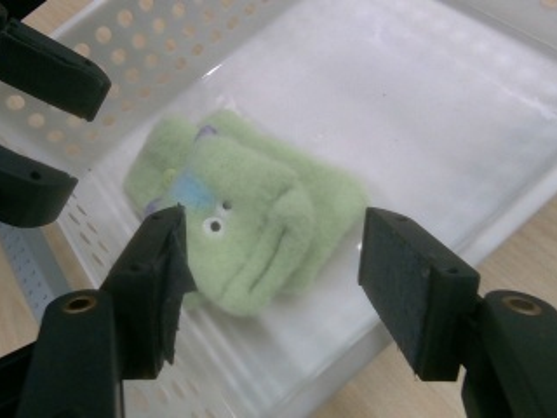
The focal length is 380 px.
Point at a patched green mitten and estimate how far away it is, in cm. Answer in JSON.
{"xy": [241, 195], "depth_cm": 17.1}
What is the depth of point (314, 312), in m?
0.19
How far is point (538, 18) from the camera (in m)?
0.21
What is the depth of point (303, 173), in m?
0.19
